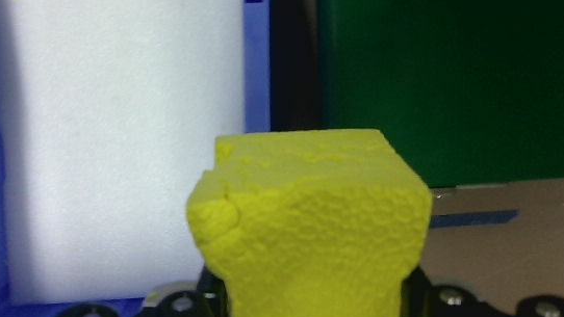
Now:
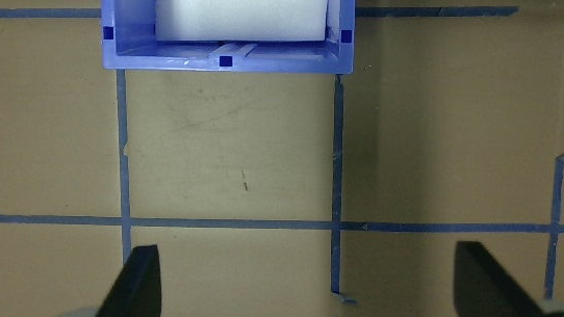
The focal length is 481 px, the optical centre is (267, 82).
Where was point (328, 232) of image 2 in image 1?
out of view
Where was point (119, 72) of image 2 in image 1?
out of view
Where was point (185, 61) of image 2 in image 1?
out of view
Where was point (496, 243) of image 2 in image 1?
out of view
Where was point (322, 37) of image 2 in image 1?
hidden
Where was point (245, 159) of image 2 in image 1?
out of view
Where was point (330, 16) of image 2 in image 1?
hidden
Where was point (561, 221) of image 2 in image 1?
out of view
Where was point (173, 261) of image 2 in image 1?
out of view
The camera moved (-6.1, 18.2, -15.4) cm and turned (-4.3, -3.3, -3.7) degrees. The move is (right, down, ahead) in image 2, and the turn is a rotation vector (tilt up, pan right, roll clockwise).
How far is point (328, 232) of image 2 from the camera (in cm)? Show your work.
Match in image 1: out of view, so can't triangulate
Estimated depth ≈ 62.1 cm
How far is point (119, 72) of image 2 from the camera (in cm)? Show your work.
Match in image 1: out of view, so can't triangulate
Estimated depth ≈ 60.7 cm
